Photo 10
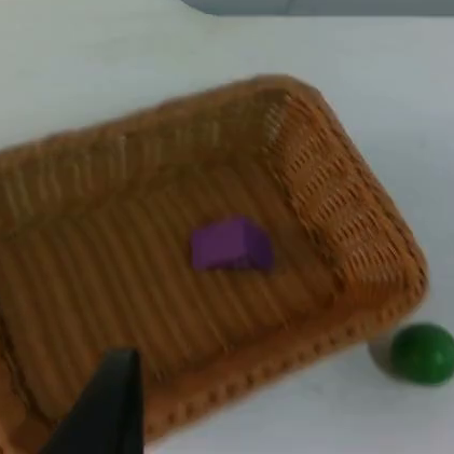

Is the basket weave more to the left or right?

left

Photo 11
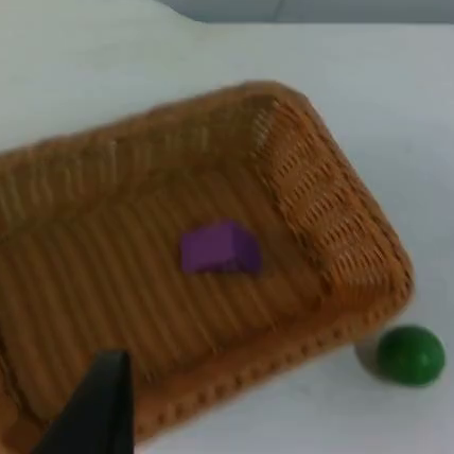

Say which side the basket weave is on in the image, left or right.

left

